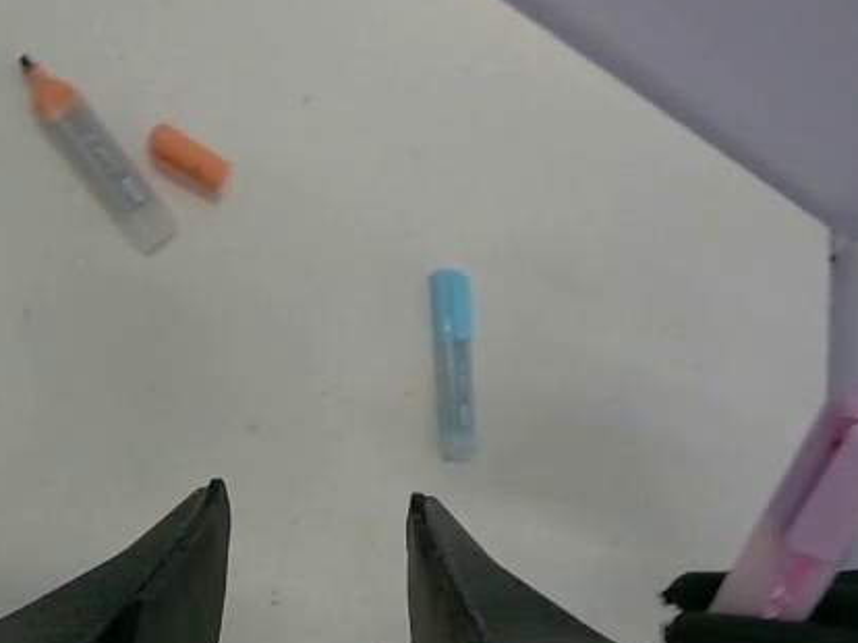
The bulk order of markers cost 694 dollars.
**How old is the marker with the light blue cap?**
The photo can't show how old that marker is.

**Would you say the light blue pen at pixel x=452, y=361 is left or right of the gripper?**
right

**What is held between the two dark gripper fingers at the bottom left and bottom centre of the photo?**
Nothing, they're open and empty

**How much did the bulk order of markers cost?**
The bulk order of markers cost 694 dollars.

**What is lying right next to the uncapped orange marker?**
An orange cap

**How far is the light blue pen at pixel x=452, y=361 in front of your fingers, counting only the direction they point? (in inches) Number only.**
10

